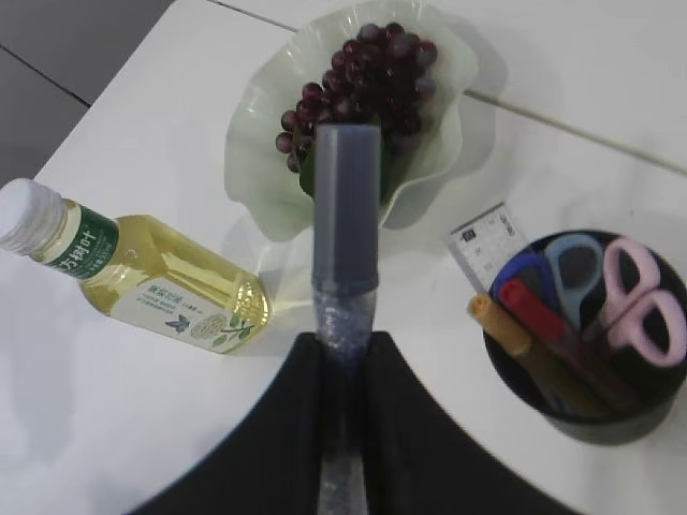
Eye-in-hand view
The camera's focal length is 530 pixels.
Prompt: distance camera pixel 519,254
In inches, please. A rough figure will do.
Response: 9 inches

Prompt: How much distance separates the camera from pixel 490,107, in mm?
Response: 414 millimeters

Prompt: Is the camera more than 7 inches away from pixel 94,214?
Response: Yes

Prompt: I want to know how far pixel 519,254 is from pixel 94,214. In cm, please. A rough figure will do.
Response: 24 centimeters

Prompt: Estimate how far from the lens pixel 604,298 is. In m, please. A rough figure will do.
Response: 0.25 meters

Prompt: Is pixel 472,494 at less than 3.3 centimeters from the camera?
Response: No

